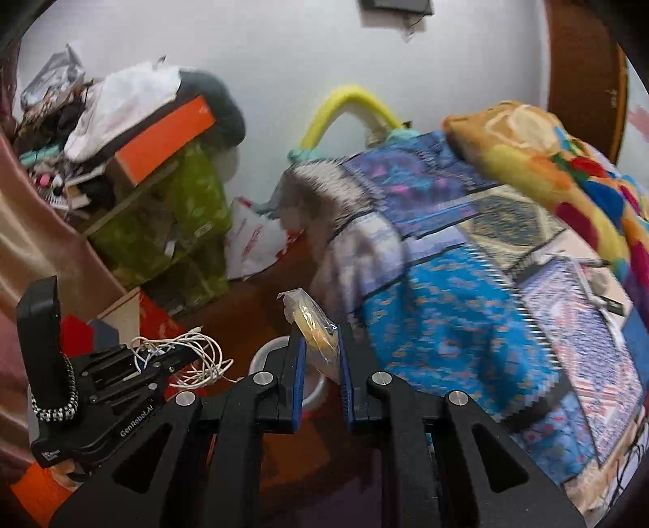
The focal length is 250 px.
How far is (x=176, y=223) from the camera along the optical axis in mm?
639

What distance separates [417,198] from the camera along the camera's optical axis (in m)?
0.390

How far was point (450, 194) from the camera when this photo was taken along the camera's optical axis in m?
0.398

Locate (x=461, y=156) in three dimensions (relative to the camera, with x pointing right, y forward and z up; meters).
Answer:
(0.419, 0.583, 0.327)

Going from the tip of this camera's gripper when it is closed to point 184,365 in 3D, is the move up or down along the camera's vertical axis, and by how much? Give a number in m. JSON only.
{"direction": "down", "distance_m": 0.042}

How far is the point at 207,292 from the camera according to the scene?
919 mm

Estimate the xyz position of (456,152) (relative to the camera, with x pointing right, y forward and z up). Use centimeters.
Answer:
(41.1, 59.6, 34.5)

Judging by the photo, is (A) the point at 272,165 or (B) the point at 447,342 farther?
(A) the point at 272,165

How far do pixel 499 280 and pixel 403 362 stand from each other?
0.178 m

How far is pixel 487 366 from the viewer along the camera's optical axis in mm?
238

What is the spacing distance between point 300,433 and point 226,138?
102.7cm

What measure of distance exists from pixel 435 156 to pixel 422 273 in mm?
359

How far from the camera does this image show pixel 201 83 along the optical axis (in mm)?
518

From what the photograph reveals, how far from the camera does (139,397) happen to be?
113 millimetres

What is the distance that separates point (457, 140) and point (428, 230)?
0.439 metres

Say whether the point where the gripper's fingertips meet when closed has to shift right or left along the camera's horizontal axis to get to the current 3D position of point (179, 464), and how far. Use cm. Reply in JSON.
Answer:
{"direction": "left", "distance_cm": 3.5}

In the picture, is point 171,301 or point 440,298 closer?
point 440,298

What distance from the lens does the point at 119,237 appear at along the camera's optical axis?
53.8 cm

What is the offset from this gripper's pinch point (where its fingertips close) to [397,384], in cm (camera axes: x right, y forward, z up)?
(2.5, -5.8, 0.0)

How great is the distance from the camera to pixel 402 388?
69 millimetres

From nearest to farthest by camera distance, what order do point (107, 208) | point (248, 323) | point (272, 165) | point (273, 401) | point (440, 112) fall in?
point (273, 401) < point (107, 208) < point (248, 323) < point (272, 165) < point (440, 112)

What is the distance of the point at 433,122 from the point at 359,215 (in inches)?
53.32

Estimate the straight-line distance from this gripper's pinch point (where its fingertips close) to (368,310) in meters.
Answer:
0.242

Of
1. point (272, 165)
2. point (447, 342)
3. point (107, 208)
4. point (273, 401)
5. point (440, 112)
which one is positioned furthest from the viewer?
point (440, 112)

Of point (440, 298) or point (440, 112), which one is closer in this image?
point (440, 298)

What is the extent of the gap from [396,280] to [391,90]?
1181mm

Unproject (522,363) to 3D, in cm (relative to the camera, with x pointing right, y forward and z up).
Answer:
(24.2, 20.3, -11.1)
